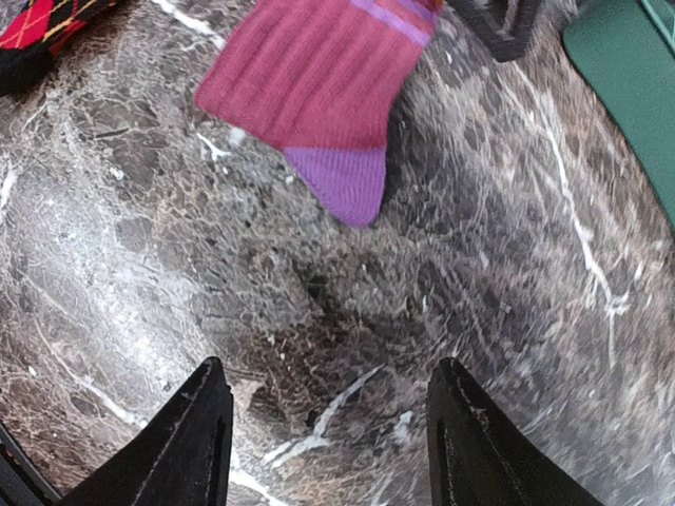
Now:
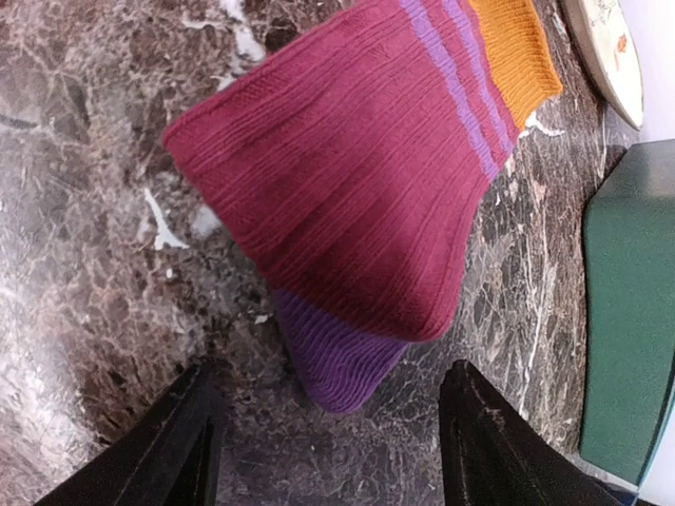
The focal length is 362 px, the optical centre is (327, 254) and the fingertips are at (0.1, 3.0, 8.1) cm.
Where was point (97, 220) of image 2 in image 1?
[177, 158]
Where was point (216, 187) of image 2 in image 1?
[226, 109]
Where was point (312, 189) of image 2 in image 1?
[276, 89]
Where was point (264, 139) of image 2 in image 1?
[239, 77]
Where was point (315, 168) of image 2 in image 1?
[273, 79]
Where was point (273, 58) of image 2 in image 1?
[227, 40]
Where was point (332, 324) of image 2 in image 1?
[321, 154]
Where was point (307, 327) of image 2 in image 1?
[308, 163]
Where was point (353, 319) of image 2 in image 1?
[331, 145]
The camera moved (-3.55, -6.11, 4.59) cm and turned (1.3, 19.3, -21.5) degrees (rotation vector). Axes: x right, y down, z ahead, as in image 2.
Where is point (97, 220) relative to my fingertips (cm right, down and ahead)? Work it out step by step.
Match in image 1: (177, 158)
Lens distortion: too large to triangulate
Depth ≈ 7.5 cm
Right of the camera ≈ -5.5 cm
Down from the camera ≈ -0.8 cm
Offset = (right, down, depth) − fingertips = (-5.5, -0.8, 7.5) − (0.1, 3.0, 8.1) = (-5.6, -3.8, -0.6) cm
Between the fingers? no
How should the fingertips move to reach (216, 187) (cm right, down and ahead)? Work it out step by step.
Match in image 1: (226, 109)
Lens distortion: too large to triangulate
Depth ≈ 7.6 cm
Right of the camera = (x − centre x) × depth / focal length = (216 − 327) × 7.6 / 362 = -2.3 cm
Down from the camera = (y − centre y) × depth / focal length = (187 − 254) × 7.6 / 362 = -1.4 cm
Offset = (right, down, depth) − fingertips = (-2.3, -1.4, 7.6) − (0.1, 3.0, 8.1) = (-2.4, -4.4, -0.5) cm
Between the fingers? no
